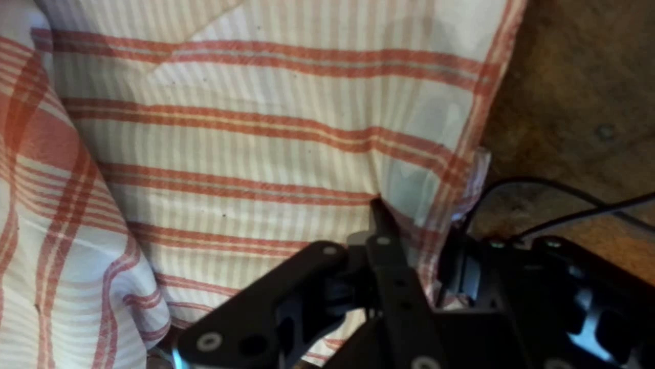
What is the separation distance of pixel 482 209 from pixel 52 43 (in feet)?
0.664

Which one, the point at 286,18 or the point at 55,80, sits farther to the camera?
the point at 55,80

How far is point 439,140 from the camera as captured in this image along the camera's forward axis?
13.2 centimetres

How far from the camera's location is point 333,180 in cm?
15.5

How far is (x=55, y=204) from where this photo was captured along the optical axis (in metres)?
0.163

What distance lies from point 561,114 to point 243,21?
12.1 centimetres

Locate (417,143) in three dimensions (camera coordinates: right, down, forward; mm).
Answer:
(31, -15, 135)

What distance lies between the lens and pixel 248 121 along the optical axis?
0.515ft

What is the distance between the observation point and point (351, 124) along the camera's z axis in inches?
5.74

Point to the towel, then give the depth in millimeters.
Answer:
(240, 169), 162 millimeters

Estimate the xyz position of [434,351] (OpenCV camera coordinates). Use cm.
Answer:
(2.0, 3.2, 7.2)

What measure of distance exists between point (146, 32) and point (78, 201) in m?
0.080

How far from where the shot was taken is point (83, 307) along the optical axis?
17.5 cm

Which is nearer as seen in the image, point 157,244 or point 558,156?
point 558,156

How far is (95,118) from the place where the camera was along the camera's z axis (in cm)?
17.3

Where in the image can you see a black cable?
(557, 185)

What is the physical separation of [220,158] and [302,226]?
0.152ft

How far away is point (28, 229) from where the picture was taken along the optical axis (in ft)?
0.537

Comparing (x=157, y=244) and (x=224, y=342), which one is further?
(x=157, y=244)
